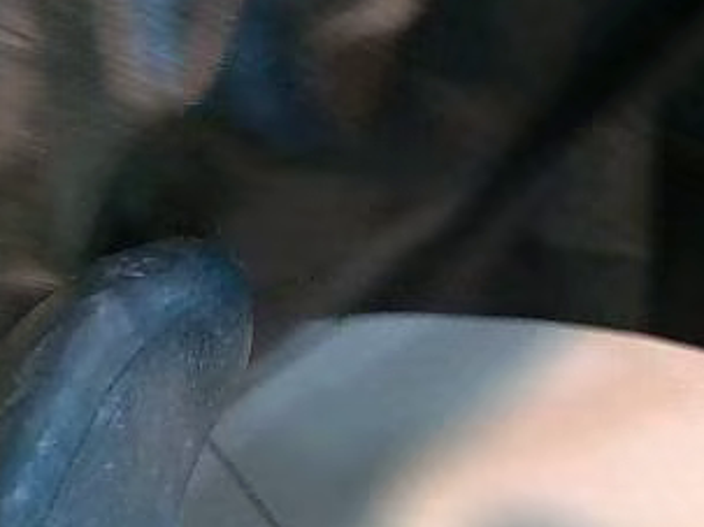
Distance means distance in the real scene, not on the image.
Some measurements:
The distance from point column 40, row 363 to point column 117, row 80 is 1.6 inches.
In camera coordinates, point column 693, row 432 has a depth of 32.3 inches.
The straight-line distance between point column 29, row 103 and point column 693, row 432 is 32.0 inches.
In this image, the depth of point column 29, row 103 is roughly 3.9 inches.
Along the camera's viewing axis, point column 695, row 437 is 32.1 inches out.
From where the picture was taken, point column 621, row 416 is about 33.4 inches away.
Depth comparison of point column 389, row 400 and point column 117, row 80: the farther is point column 389, row 400.
Point column 40, row 363 is at a depth of 2.8 inches.
